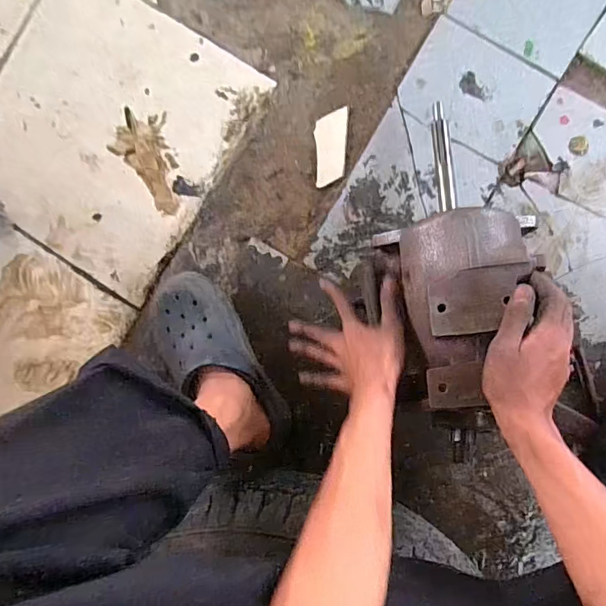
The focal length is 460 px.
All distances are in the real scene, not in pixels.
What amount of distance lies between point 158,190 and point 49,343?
293mm

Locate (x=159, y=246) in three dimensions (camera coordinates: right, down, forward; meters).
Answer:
(-0.206, -0.077, 0.772)

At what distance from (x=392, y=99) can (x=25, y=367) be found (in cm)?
69.1

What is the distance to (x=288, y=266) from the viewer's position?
2.304 ft

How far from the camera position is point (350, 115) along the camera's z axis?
0.71 meters

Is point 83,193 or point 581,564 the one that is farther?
point 83,193

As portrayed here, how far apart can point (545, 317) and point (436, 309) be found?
102mm

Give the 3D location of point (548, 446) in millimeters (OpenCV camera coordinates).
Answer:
(202, 118, 339)

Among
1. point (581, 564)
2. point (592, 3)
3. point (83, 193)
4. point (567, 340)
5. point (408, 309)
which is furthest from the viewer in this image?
point (83, 193)

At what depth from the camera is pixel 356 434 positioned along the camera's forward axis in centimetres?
39.8

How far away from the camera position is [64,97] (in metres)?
0.85

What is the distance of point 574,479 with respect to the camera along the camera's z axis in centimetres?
31.4

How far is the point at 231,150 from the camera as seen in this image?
2.497 ft

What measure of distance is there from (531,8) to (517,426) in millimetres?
610

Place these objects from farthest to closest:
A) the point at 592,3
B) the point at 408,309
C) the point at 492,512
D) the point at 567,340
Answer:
the point at 592,3 → the point at 492,512 → the point at 408,309 → the point at 567,340

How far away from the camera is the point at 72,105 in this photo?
2.751ft

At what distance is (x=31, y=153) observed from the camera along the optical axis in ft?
2.78

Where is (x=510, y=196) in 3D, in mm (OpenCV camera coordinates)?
(300, -148, 642)

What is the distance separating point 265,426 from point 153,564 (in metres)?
0.25

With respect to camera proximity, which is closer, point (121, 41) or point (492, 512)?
point (492, 512)

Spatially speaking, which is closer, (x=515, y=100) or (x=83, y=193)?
(x=515, y=100)

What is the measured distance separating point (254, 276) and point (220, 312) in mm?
87

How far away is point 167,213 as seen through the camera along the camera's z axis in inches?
30.45
